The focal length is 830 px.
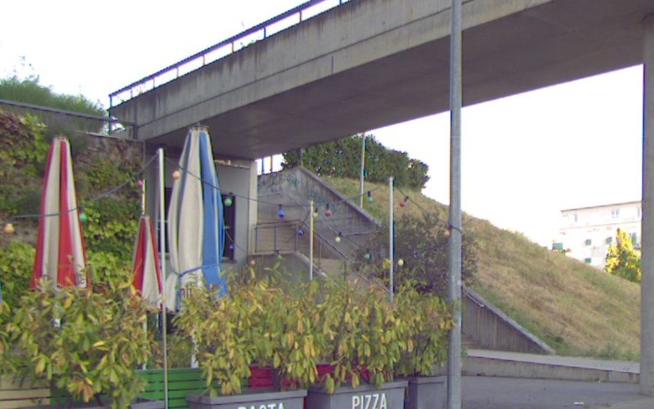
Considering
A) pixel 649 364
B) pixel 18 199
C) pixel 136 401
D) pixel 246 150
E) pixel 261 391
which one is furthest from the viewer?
pixel 246 150

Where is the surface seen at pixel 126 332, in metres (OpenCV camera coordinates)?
(-1.63, 1.01, 6.85)

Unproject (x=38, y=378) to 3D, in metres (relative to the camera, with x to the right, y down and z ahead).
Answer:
(-2.33, 1.36, 6.77)

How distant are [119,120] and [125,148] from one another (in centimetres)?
92

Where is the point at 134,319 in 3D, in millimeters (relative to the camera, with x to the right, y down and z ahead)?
(-1530, 894, 6708)

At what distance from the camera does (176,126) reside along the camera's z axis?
69.1 feet

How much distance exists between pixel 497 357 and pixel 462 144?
858 centimetres

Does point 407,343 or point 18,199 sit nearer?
point 407,343

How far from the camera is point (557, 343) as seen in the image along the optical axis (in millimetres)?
19911

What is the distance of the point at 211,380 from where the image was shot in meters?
7.74

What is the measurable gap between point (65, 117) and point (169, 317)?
60.1 ft

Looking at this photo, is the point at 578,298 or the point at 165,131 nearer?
the point at 165,131

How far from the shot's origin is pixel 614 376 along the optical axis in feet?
47.3

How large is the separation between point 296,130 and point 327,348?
13.3 metres

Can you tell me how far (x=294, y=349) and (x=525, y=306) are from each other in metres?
15.5

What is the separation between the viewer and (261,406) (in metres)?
7.40

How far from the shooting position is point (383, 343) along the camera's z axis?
817 centimetres

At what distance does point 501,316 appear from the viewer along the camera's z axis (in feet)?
67.6

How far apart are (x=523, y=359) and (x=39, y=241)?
914 cm

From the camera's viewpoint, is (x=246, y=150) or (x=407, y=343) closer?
(x=407, y=343)

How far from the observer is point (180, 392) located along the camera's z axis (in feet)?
24.8

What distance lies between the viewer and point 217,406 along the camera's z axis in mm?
7178

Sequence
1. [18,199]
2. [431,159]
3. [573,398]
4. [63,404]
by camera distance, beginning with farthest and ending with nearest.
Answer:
[431,159]
[18,199]
[573,398]
[63,404]
